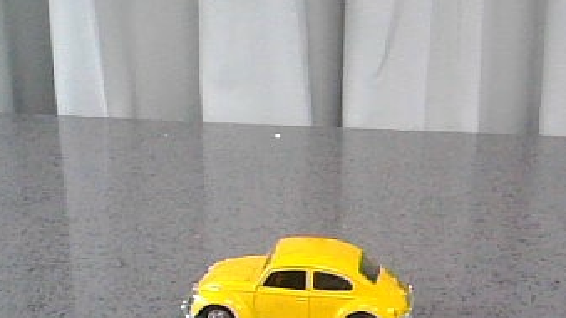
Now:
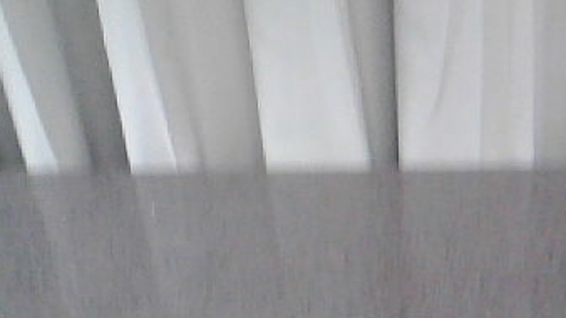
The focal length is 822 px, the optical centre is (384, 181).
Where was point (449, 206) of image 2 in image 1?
[391, 156]
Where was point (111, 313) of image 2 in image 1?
[17, 206]
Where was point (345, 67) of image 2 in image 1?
[294, 18]
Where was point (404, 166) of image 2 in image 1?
[346, 131]
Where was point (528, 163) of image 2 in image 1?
[472, 128]
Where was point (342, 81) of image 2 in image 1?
[289, 32]
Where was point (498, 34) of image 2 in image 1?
out of view
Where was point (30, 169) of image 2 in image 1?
out of view
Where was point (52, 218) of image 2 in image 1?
out of view
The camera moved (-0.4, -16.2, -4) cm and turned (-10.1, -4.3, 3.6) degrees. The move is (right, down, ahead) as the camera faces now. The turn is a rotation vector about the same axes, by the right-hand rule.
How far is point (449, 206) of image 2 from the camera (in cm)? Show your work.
Match in image 1: (391, 156)
Lens distortion: small
Corrected for the turn = (391, 156) rotated by (10.1, 4.3, -3.6) degrees = (448, 6)
Parallax in y = 6 - 206 = -200 px
Pixels from centre = 6 - 181 = -175 px
Depth = (focal length * move down - pixels from centre * move ahead) / parallax = (822 * (-16.2) - (-175) * (-4)) / (-200) = (-13316.4 - 700) / (-200) = -14016.4 / (-200) = 70.1 cm
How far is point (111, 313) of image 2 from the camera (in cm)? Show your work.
Match in image 1: (17, 206)
Lens distortion: small
Corrected for the turn = (17, 206) rotated by (10.1, 4.3, -3.6) degrees = (84, 82)
Parallax in y = 82 - 313 = -231 px
Pixels from centre = 82 - 181 = -99 px
Depth = (focal length * move down - pixels from centre * move ahead) / parallax = (822 * (-16.2) - (-99) * (-4)) / (-231) = (-13316.4 - 396) / (-231) = -13712.4 / (-231) = 59.4 cm
